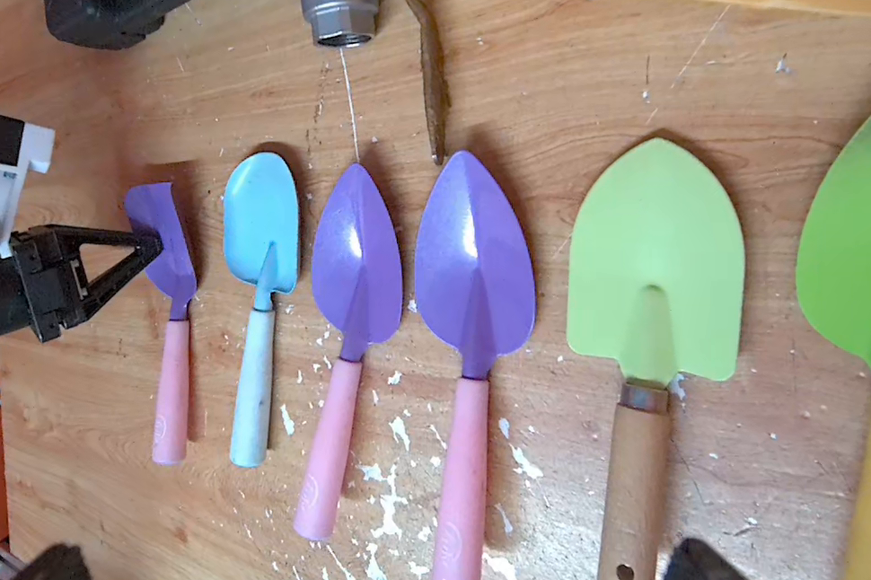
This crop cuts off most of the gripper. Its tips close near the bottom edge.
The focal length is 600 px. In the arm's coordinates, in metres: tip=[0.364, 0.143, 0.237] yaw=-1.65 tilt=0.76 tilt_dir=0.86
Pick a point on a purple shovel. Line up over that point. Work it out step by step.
Purple shovel: at (356, 254)
Spot straight below the gripper: (676, 338)
Error right in the picture ≈ -0.179 m
Error up in the picture ≈ 0.026 m
Picture right, in the arm's axes = (cos(yaw), sin(yaw)) = (cos(-1.65), sin(-1.65)) = (-0.079, -0.997)
Picture up, in the arm's axes = (-sin(yaw), cos(yaw)) = (0.997, -0.079)
Move = error right * picture right + error up * picture up = -0.179 * (-0.079, -0.997) + 0.026 * (0.997, -0.079) = (0.040, 0.176) m
Goal = tip + move = (0.364, 0.143) + (0.040, 0.176) = (0.404, 0.319) m
Distance to move = sqrt(0.040^2 + 0.176^2) = 0.180 m
Already lined up (within 0.02 m)? 0.180 >= 0.02, so no
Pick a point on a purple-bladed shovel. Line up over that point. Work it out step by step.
Purple-bladed shovel: at (153, 213)
Spot straight below the gripper: (676, 338)
Error right in the picture ≈ -0.371 m
Error up in the picture ≈ 0.048 m
Picture right, in the arm's axes = (cos(yaw), sin(yaw)) = (cos(-1.65), sin(-1.65)) = (-0.079, -0.997)
Picture up, in the arm's axes = (-sin(yaw), cos(yaw)) = (0.997, -0.079)
Move = error right * picture right + error up * picture up = -0.371 * (-0.079, -0.997) + 0.048 * (0.997, -0.079) = (0.077, 0.366) m
Goal = tip + move = (0.364, 0.143) + (0.077, 0.366) = (0.441, 0.509) m
Distance to move = sqrt(0.077^2 + 0.366^2) = 0.374 m
Already lined up (within 0.02 m)? 0.374 >= 0.02, so no
